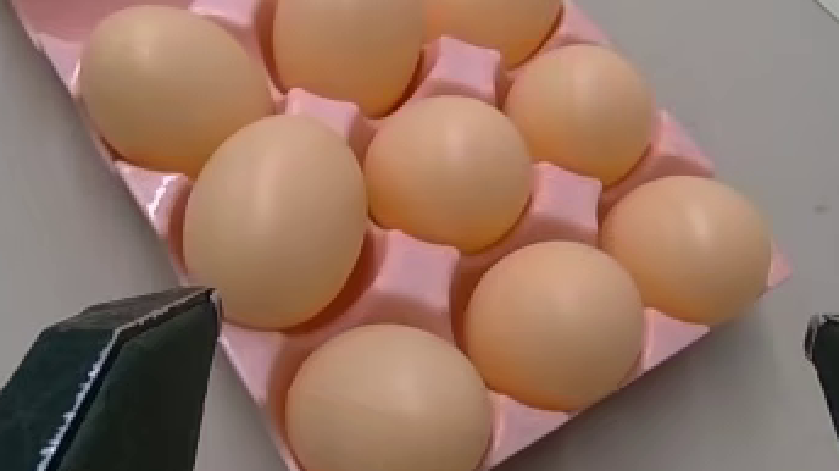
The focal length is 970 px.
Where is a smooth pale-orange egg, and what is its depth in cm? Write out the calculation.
Location: (554, 320)
Edge pixels: (464, 327), (642, 327)
Apparent size = 642 - 464 = 178 px
Actual size ≈ 3.9 cm
Depth = focal length · actual size / apparent size = 970 · 3.9 / 178 = 21.3 cm
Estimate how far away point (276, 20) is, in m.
0.250
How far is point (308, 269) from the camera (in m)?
0.204
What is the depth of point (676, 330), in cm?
23.0
